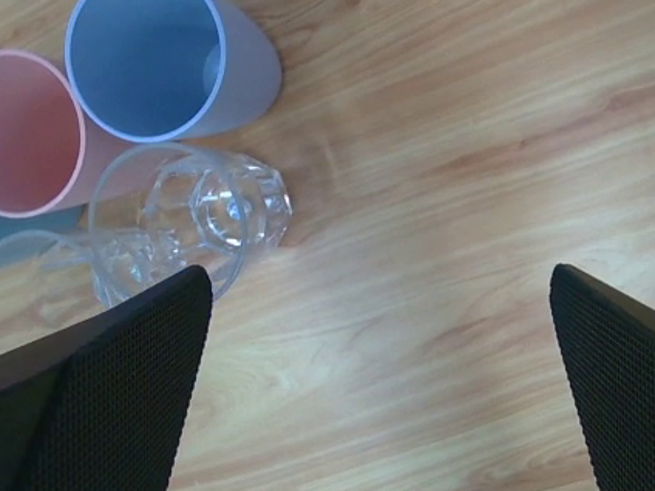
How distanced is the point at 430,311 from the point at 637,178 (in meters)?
0.139

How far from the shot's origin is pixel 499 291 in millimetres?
342

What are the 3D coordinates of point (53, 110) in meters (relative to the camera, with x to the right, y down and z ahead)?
(-0.152, -0.076, 0.343)

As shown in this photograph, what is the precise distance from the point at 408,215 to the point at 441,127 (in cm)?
5.4

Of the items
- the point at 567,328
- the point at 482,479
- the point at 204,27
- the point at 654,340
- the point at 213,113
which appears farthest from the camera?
the point at 482,479

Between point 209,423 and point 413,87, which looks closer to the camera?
point 413,87

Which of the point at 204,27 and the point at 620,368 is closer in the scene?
the point at 620,368

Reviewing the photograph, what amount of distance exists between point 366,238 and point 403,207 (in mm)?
29

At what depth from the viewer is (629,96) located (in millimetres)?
304

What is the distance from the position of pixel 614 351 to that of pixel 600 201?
0.784 feet

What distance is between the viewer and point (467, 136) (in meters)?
0.331

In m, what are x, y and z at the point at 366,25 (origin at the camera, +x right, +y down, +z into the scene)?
(0.023, -0.127, 0.335)

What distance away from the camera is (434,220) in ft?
1.130

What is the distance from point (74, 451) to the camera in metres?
0.091

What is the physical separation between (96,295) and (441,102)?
0.832 ft

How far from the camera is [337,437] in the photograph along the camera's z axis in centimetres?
38.5

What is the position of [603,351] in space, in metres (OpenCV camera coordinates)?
(0.052, 0.020, 0.110)

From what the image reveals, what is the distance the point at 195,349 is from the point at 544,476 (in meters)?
0.288

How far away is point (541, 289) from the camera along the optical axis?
335 millimetres

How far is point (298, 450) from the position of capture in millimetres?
394

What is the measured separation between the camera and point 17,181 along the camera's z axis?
1.048 feet

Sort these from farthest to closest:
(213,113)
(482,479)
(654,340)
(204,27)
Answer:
1. (482,479)
2. (204,27)
3. (213,113)
4. (654,340)

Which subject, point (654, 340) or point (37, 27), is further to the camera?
point (37, 27)
